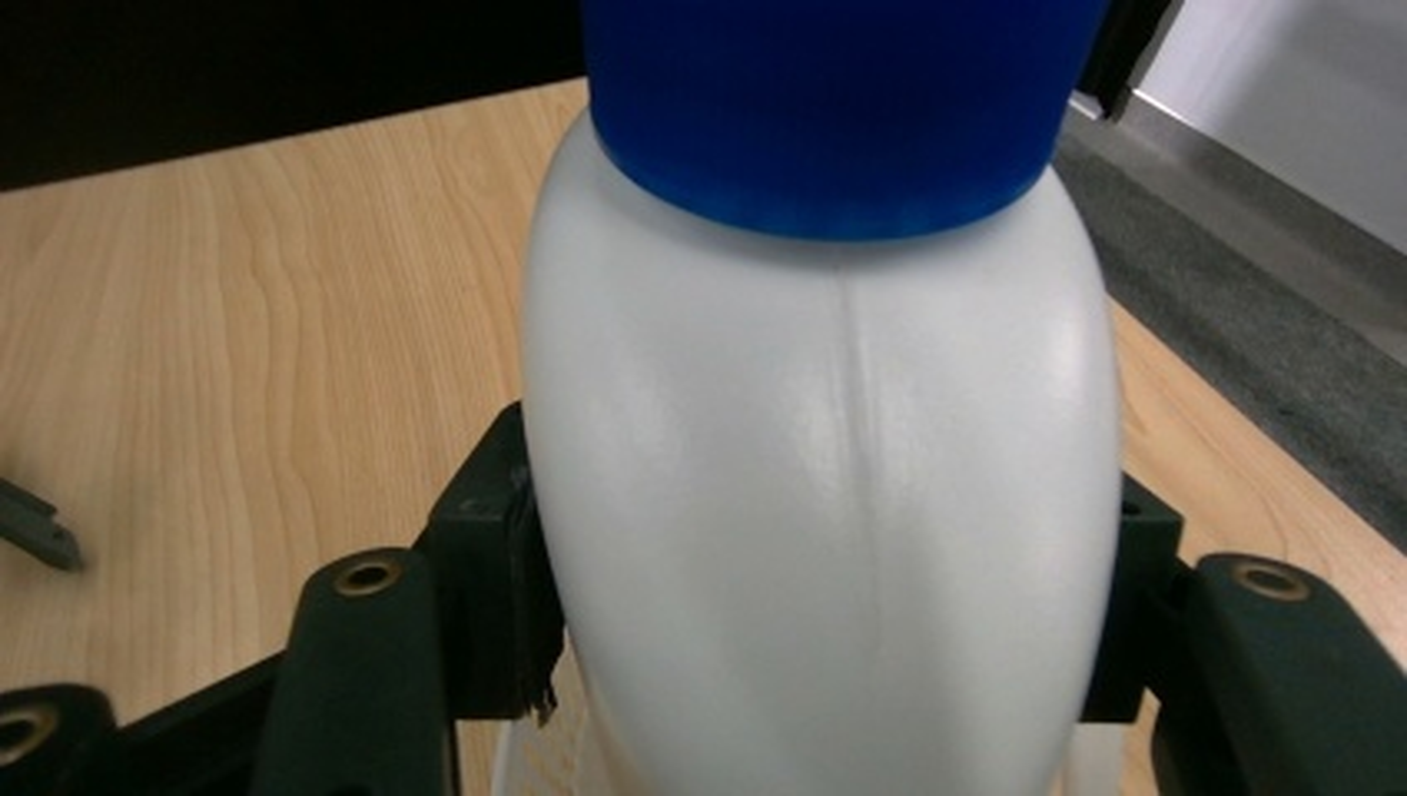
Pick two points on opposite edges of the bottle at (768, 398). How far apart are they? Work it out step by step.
True span ~ 5.6 cm
Opposite edges: (522, 398), (1116, 398)
Apparent span = 1116 - 522 = 594 px
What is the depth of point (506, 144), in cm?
43.8
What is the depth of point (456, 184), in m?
0.412
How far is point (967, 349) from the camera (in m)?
0.061
